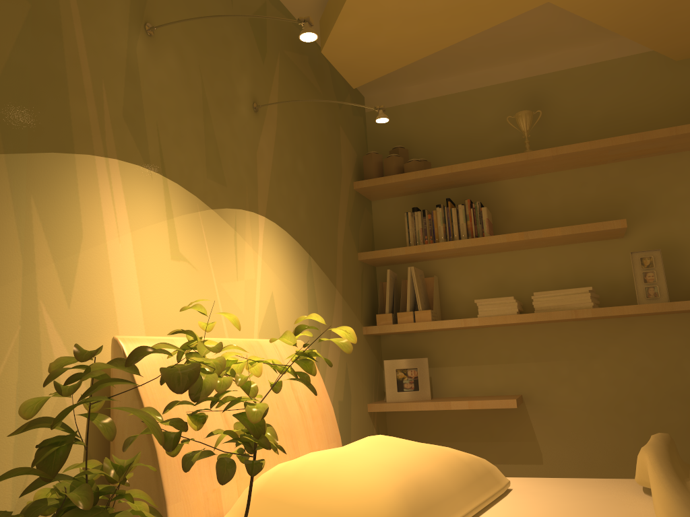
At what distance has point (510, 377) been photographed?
3148 millimetres

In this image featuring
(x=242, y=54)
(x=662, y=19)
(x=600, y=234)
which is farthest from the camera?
(x=600, y=234)

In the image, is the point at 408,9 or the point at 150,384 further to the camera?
the point at 408,9

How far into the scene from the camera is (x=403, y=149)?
11.2ft

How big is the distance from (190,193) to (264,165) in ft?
1.76

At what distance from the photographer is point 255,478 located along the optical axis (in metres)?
1.64

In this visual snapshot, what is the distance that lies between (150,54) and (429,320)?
190cm

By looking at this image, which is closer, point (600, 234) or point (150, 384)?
point (150, 384)

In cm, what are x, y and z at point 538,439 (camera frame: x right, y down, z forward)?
(99, 93, 306)

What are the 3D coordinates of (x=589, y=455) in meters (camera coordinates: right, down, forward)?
(1.21, 0.98, 2.96)

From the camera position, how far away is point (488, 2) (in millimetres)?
2340

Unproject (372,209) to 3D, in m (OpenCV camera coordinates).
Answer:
(0.17, -0.30, 3.57)

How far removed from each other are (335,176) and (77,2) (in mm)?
1700

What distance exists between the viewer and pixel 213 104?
204 centimetres

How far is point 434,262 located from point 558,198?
2.43ft

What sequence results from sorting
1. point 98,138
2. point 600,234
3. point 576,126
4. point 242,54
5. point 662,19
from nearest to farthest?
point 98,138 < point 242,54 < point 662,19 < point 600,234 < point 576,126

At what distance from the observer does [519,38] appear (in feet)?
10.2

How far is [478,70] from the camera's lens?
135 inches

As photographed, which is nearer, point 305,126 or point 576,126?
point 305,126

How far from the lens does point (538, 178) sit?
3236mm

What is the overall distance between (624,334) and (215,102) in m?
2.25

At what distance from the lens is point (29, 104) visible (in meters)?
1.32

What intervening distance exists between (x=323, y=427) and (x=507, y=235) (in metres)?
1.40
